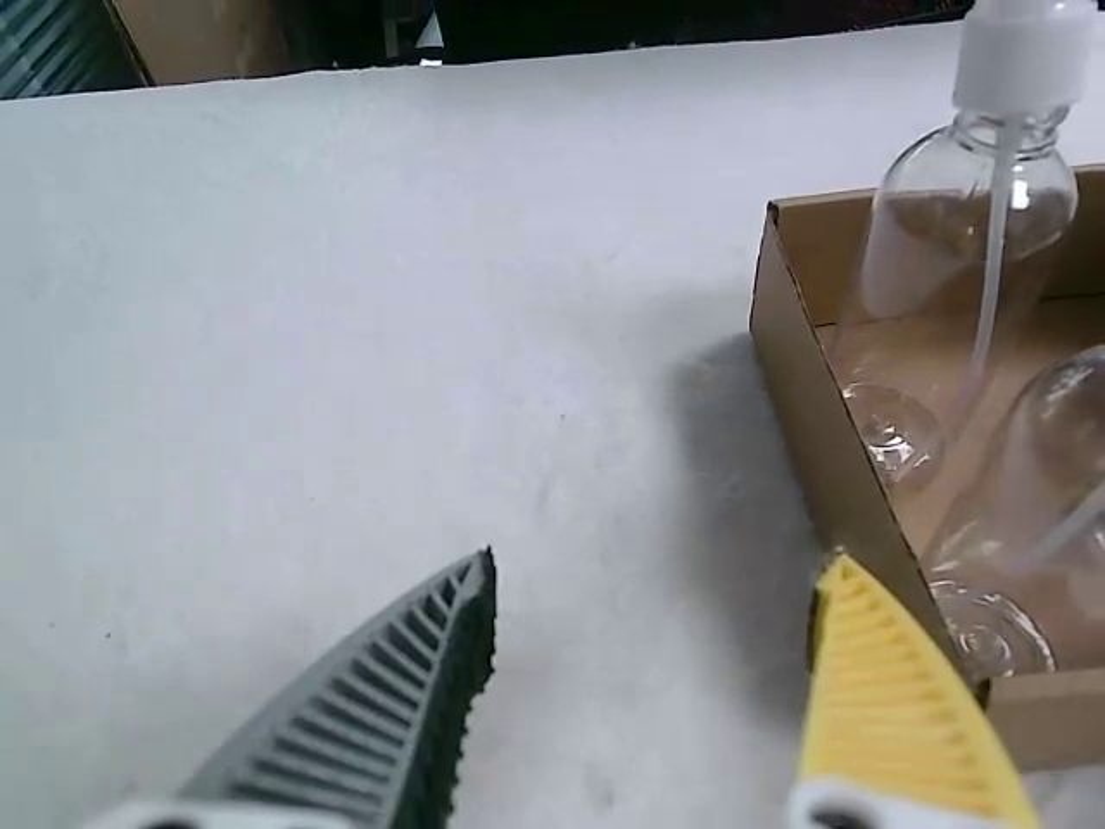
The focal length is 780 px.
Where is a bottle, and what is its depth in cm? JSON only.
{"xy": [972, 208], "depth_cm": 17.9}
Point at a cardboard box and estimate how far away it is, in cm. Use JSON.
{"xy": [1048, 715], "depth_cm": 16.7}
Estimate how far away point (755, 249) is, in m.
0.331
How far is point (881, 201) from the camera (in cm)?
19.6
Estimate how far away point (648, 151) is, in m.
0.386
